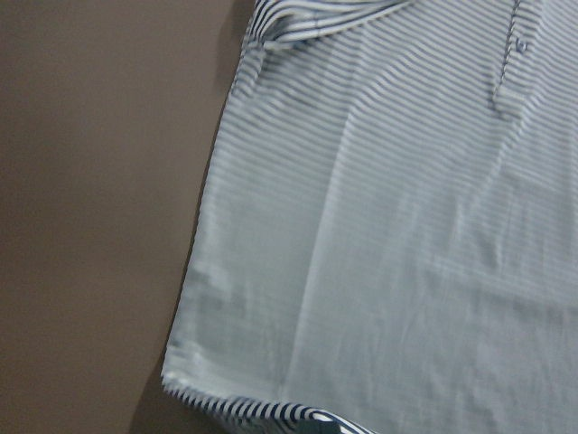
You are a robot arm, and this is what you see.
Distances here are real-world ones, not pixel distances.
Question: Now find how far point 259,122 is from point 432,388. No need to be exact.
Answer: about 255 millimeters

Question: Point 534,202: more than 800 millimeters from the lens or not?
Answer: no

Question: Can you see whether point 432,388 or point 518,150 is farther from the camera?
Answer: point 518,150

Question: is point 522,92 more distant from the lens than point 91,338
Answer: yes

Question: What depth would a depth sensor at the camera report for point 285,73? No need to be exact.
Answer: about 363 millimeters

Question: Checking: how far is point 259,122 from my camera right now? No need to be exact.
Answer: about 354 millimeters

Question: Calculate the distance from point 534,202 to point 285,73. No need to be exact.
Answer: about 257 millimeters

